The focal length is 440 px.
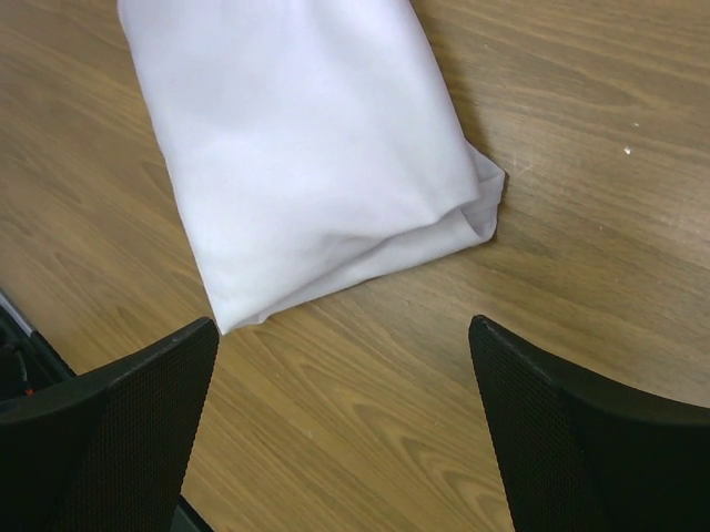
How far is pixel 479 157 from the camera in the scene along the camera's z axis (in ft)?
0.692

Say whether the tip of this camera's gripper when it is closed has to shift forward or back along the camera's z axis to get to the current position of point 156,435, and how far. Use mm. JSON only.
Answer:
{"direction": "back", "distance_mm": 44}

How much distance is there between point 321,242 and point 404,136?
0.231 feet

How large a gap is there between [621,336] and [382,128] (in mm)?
147

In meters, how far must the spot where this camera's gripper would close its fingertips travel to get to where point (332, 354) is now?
0.133

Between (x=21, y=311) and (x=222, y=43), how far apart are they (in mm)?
452

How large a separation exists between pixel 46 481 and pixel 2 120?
58.4 centimetres

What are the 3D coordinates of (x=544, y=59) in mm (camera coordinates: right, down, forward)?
(86, -96, 199)

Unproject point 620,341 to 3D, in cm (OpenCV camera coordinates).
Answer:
(11.8, 3.3, 19.3)

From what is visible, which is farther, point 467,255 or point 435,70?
point 467,255

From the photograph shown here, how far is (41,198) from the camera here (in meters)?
0.456

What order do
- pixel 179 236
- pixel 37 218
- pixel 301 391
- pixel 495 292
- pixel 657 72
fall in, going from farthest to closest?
pixel 37 218
pixel 179 236
pixel 301 391
pixel 495 292
pixel 657 72

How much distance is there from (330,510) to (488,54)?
0.291 meters

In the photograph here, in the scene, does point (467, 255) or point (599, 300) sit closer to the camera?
point (599, 300)

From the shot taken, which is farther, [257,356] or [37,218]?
[37,218]

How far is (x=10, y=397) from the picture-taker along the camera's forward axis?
0.477m

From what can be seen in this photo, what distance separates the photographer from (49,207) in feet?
1.475

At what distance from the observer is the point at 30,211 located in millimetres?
473

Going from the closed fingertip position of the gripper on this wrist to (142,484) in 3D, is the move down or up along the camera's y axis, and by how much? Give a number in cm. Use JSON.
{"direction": "down", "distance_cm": 3.0}

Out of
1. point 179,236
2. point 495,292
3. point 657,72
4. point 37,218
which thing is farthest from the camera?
point 37,218

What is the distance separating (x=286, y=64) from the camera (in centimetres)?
23.9

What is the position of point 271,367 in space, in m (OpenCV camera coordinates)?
(-0.061, 0.070, 0.306)

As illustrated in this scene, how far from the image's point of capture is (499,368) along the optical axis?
0.118 m

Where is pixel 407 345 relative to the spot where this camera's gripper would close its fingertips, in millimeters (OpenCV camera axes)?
(34, 24, 100)

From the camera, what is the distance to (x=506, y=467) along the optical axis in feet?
0.371

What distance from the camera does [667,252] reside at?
181 millimetres

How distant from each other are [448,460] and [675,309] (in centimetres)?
13.7
